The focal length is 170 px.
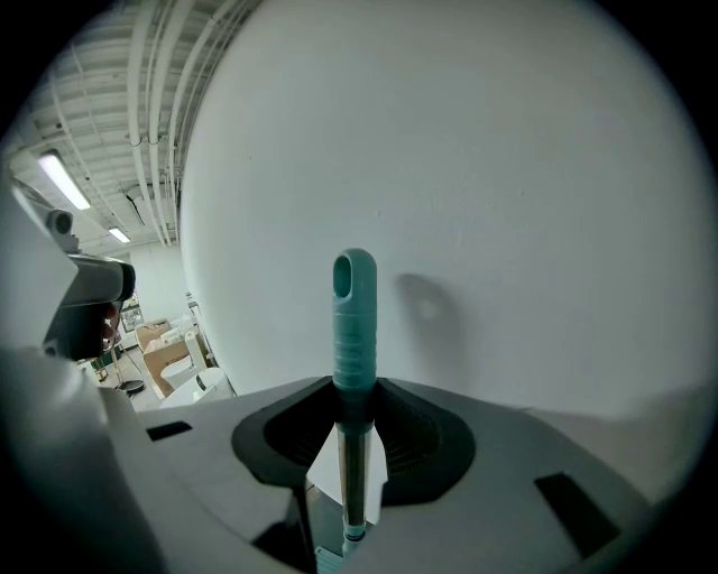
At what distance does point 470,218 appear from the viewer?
0.213ft

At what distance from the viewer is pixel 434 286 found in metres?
0.082

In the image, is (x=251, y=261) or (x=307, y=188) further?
(x=251, y=261)

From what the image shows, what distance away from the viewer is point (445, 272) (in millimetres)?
78

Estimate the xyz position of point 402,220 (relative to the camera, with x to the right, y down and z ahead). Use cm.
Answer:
(2.3, -3.7, 8.4)

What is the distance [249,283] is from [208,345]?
2850mm

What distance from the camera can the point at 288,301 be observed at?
0.549 ft

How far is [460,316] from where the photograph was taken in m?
0.078

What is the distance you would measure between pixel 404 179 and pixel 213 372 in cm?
196.1

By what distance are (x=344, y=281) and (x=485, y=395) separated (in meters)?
0.107

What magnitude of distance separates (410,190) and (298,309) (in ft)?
0.455

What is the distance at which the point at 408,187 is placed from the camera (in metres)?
0.077

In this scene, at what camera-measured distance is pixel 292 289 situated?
158mm

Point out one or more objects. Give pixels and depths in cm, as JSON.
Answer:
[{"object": "mop", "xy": [353, 325], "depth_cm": 8.1}]

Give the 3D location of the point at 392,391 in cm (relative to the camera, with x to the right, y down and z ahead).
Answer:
(1.8, 5.2, 7.9)

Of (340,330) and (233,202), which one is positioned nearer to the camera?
(340,330)

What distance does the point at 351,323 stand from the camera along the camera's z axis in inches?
3.21

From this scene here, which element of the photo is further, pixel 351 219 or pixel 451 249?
pixel 351 219
